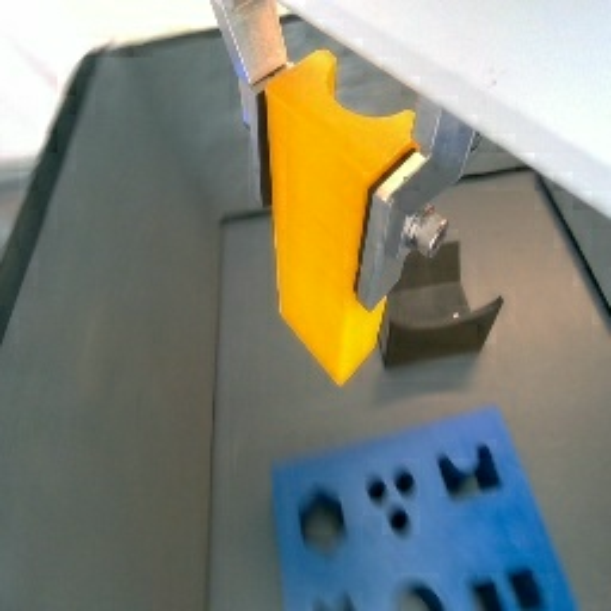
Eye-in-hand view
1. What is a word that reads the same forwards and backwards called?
It is called a palindrome.
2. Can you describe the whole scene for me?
Metal gripper jaws are holding a yellow-orange block with a curved notch in its top. Below it, a dark piece with a curved top and a blue board with shaped cutouts rest on a grey surface with raised grey sides.
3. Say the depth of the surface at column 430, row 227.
In camera coordinates, the surface at column 430, row 227 has a depth of 11.0 cm.
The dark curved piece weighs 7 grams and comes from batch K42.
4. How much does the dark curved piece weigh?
7 grams
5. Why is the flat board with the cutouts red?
It isn't red; it's blue.
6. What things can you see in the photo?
Gripper jaws, a held block, a dark curved piece, a board with cutouts
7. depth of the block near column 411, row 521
The block near column 411, row 521 lies at roughly 33.0 cm from the camera.
